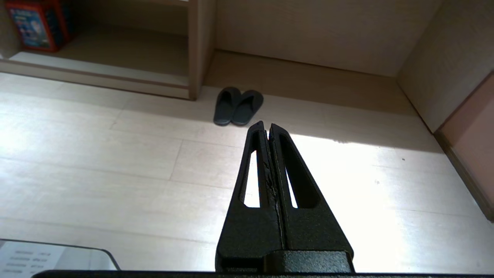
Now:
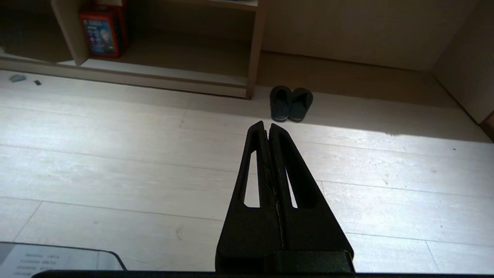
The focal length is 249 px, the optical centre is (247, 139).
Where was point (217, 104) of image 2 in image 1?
[157, 104]
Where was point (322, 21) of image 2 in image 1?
[281, 21]
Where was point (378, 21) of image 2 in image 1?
[338, 24]
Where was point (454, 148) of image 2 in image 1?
[403, 158]
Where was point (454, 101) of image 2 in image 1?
[413, 108]
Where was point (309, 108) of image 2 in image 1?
[257, 111]
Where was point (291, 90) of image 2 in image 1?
[241, 92]
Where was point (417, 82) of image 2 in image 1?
[378, 88]
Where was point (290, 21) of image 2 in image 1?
[248, 20]
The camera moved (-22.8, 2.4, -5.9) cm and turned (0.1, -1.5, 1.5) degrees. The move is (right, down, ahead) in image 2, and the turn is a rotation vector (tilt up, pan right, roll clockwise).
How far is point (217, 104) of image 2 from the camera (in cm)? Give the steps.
Match in image 1: (157, 104)
Lens distortion: small
Without the rotation = (157, 104) rotated by (-0.1, 1.5, -1.5) degrees = (163, 107)
Disparity in x = 163 - 217 = -54 px
Pixels from centre = 163 - 247 = -84 px
Depth = (focal length · move right - pixels from centre · move ahead) / disparity = (249 · (-22.8) - (-84) · (-5.9)) / (-54) = (-5677.2 - 495.6) / (-54) = -6172.8 / (-54) = 114.3 cm
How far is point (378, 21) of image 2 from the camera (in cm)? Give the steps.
Match in image 1: (338, 24)
Lens distortion: small
Without the rotation = (338, 24) rotated by (-0.1, 1.5, -1.5) degrees = (342, 21)
Disparity in x = 342 - 378 = -36 px
Pixels from centre = 342 - 247 = 95 px
Depth = (focal length · move right - pixels from centre · move ahead) / disparity = (249 · (-22.8) - 95 · (-5.9)) / (-36) = (-5677.2 - (-560.5)) / (-36) = -5116.7 / (-36) = 142.1 cm
